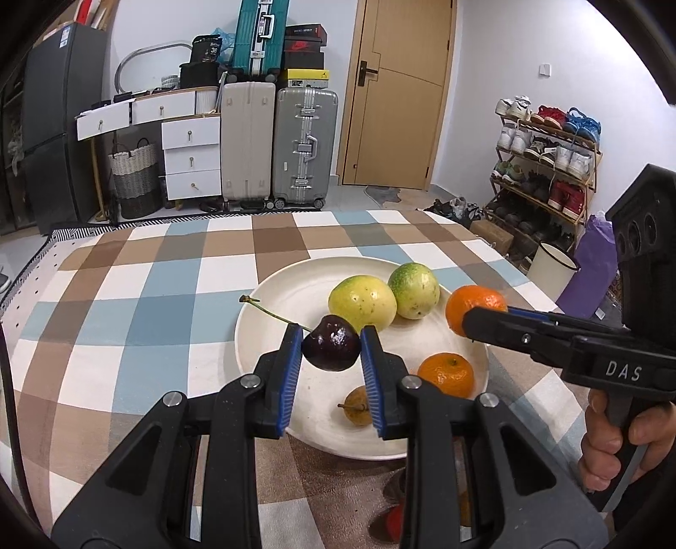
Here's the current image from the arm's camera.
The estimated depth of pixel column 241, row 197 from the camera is 62.7 inches.
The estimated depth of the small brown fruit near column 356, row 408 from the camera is 6.1 inches.
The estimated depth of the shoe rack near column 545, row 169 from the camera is 46.9 inches.
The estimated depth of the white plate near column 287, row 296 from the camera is 10.4 inches.
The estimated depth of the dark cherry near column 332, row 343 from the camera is 4.8 inches.
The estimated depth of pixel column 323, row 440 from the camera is 5.8 inches.
